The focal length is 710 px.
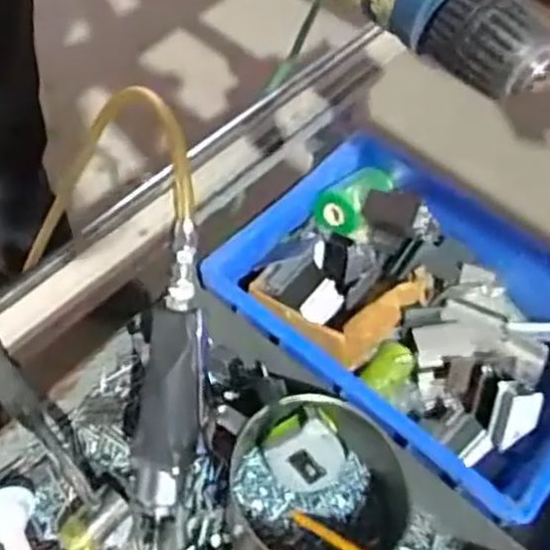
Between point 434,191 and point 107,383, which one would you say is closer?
point 107,383

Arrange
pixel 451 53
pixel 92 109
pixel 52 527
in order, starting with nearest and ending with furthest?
pixel 451 53
pixel 52 527
pixel 92 109

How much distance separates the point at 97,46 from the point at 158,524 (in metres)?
1.369

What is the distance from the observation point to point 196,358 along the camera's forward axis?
1.914 ft

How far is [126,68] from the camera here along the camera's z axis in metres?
1.689

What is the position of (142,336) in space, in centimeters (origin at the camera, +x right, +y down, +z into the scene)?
(-11.1, 5.0, 58.5)

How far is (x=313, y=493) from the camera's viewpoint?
25.09 inches

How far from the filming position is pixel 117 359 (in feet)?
2.277

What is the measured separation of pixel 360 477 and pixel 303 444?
7.3 cm

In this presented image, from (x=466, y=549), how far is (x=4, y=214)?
742 mm

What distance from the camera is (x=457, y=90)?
6.368ft

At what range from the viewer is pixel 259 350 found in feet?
2.349

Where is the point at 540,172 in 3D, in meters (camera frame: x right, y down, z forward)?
(0.631, -0.251, 1.787)

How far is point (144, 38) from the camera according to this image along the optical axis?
175.2cm

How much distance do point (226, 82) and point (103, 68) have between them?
0.295 m

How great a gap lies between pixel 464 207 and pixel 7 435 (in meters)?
0.524

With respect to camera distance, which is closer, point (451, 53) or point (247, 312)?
point (451, 53)

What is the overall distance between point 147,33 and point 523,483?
148.4 cm

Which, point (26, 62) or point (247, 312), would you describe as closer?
point (247, 312)

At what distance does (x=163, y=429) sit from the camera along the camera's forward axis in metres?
0.578

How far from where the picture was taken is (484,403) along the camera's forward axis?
683 mm

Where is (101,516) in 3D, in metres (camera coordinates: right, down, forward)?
(-0.144, 0.198, 0.585)

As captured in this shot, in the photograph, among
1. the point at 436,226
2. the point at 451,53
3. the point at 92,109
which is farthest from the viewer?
the point at 92,109
